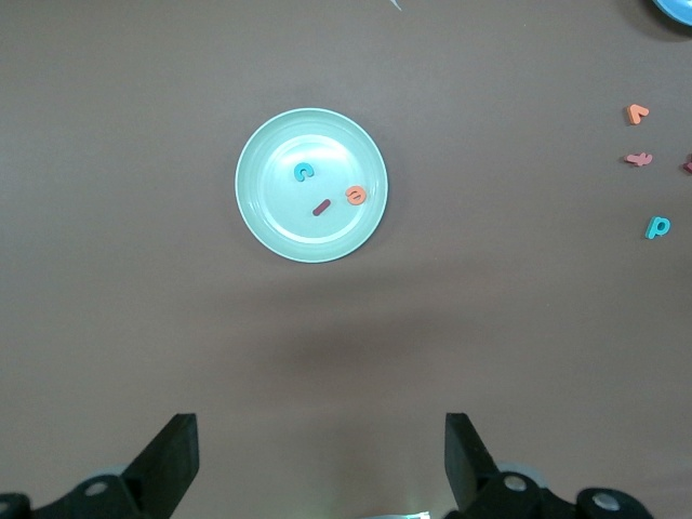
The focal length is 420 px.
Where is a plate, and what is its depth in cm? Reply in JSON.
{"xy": [306, 157], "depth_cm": 55.5}
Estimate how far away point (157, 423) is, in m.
0.630
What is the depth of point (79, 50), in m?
0.532
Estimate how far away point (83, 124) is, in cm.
54.9
